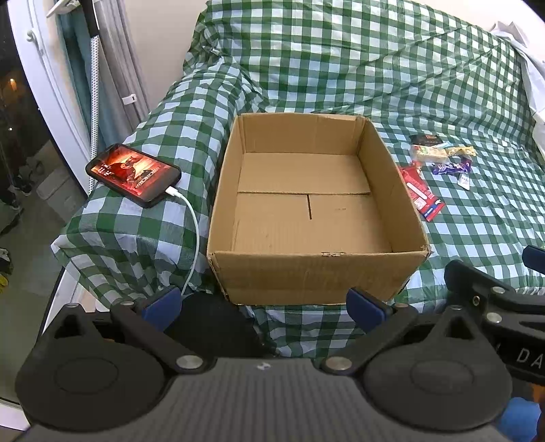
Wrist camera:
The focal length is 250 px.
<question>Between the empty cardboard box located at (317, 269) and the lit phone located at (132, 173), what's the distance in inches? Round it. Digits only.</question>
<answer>11</answer>
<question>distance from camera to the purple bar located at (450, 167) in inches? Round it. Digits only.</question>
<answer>21</answer>
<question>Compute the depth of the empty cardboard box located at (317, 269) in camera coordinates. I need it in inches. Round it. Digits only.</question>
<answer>12</answer>
